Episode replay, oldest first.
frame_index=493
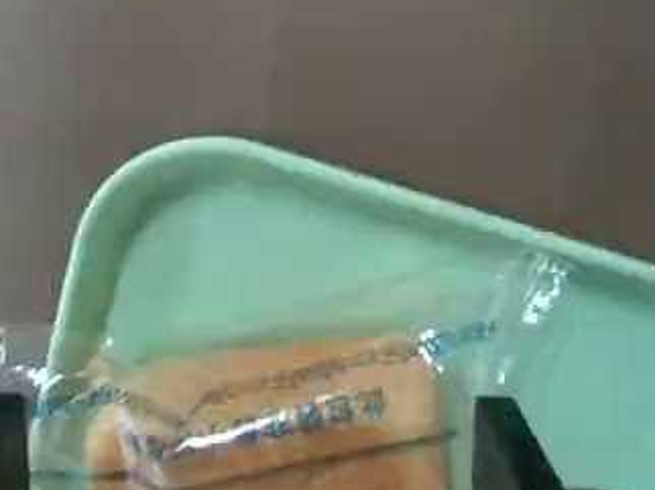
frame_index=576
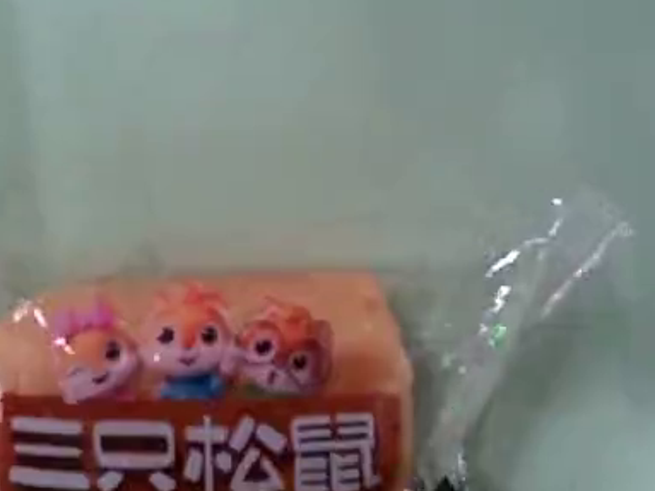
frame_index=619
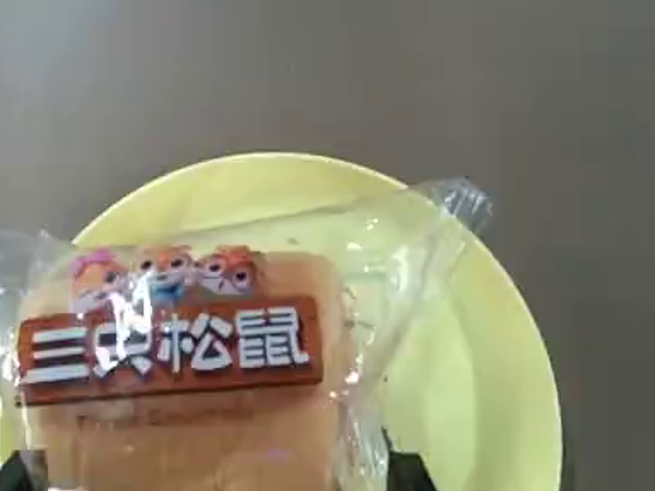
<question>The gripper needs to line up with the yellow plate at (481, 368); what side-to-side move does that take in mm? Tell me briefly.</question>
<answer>85 millimetres right, roughly.</answer>
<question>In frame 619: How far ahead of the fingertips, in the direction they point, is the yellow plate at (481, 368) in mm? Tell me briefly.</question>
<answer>76 millimetres or so.</answer>
